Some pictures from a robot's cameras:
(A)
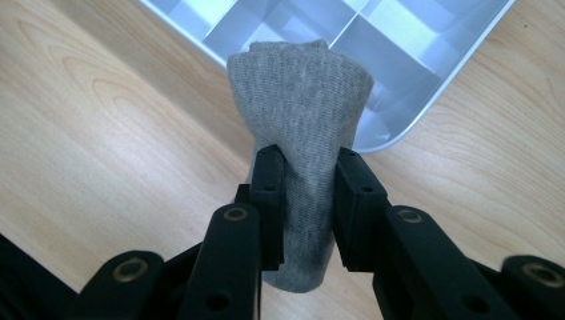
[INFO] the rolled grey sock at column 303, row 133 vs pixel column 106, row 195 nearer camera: The rolled grey sock at column 303, row 133.
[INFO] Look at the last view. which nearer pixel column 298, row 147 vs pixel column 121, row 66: Pixel column 298, row 147.
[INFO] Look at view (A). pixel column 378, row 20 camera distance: 22.9cm.
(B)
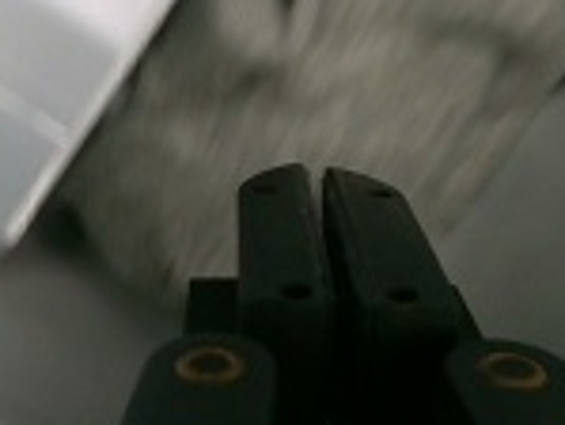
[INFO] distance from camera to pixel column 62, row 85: 14.8cm.
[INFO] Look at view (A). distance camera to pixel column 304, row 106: 7.7cm.
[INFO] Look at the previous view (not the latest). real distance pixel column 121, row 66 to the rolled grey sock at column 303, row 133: 21.1cm.
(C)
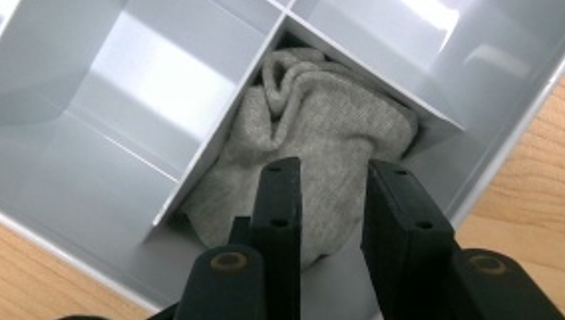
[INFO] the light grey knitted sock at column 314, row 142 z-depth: 12.8cm.
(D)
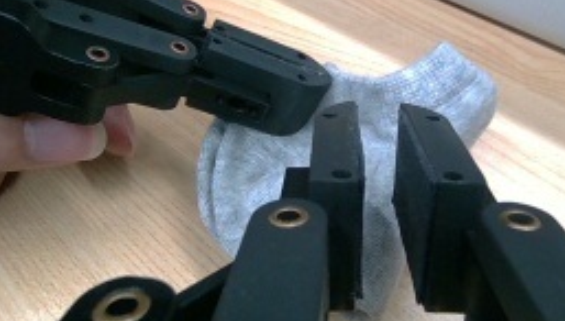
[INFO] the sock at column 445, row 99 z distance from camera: 12.4cm.
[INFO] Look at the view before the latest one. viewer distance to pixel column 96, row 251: 10.7cm.
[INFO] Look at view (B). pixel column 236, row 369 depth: 6.7cm.
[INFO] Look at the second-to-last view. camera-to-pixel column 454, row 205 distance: 8.5cm.
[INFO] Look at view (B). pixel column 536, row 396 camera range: 6.5cm.
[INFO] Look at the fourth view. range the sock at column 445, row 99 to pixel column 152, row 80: 7.9cm.
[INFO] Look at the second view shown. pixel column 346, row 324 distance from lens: 7.9cm.
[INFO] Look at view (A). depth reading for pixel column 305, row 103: 7.7cm.
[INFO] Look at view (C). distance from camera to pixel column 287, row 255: 7.4cm.
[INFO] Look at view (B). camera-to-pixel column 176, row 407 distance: 6.3cm.
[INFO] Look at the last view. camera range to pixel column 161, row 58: 12.8cm.
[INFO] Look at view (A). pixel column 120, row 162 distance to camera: 22.7cm.
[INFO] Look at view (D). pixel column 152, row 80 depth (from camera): 13.2cm.
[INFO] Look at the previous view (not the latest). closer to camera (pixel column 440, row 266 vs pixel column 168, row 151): Pixel column 440, row 266.
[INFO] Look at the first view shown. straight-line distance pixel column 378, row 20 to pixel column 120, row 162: 23.3cm.
